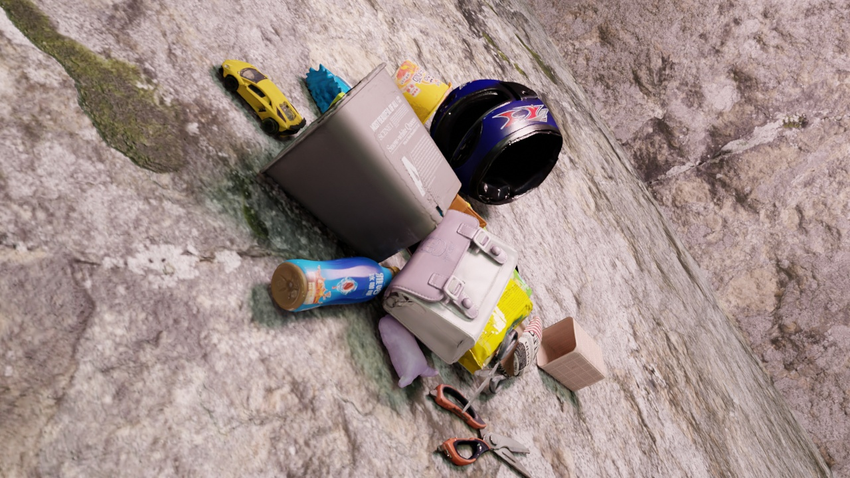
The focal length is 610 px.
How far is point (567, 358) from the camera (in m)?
1.131
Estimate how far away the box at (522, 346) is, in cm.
109.1
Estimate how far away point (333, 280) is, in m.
0.796
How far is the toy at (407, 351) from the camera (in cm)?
86.3
